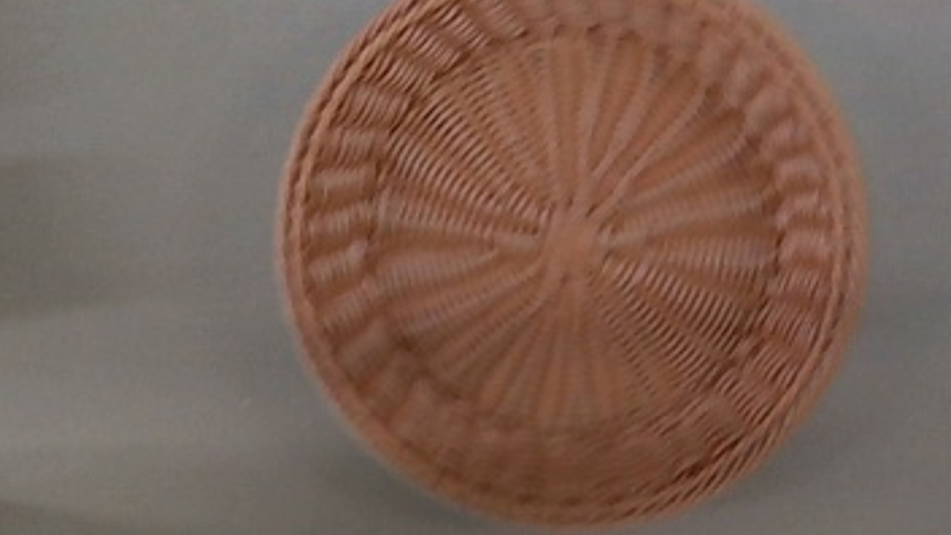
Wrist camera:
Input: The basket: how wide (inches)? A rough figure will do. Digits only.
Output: 11
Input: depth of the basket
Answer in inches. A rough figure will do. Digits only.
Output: 22
